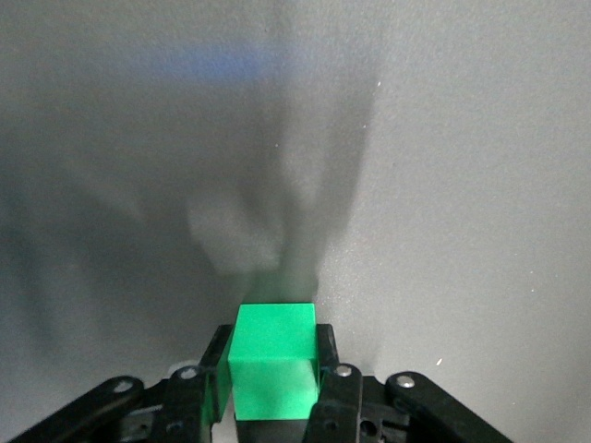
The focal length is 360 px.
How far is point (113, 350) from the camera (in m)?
0.172
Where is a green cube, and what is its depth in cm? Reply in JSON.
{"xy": [271, 359], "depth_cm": 13.5}
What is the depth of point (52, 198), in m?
0.135
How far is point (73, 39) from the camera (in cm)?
11.3
